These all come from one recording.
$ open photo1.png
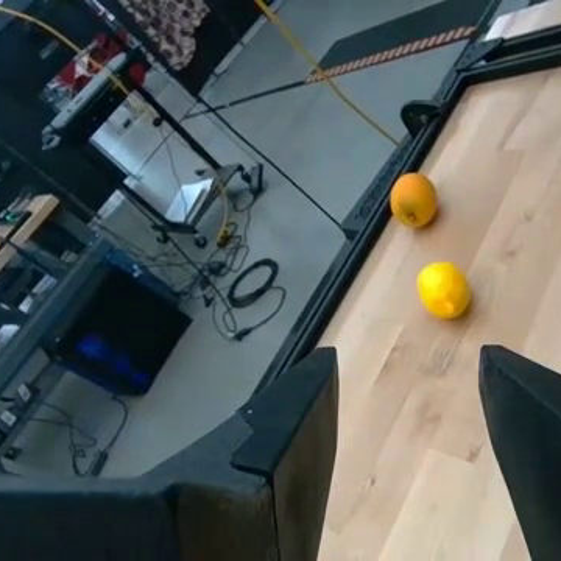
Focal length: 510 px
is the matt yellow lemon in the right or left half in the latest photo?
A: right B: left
A: right
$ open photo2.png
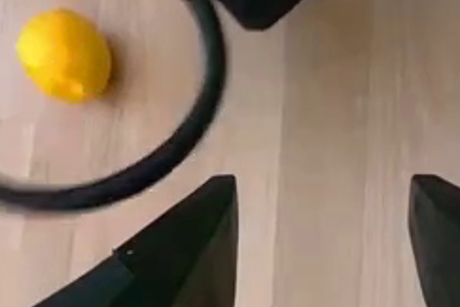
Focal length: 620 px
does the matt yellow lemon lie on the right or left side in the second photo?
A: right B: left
B: left
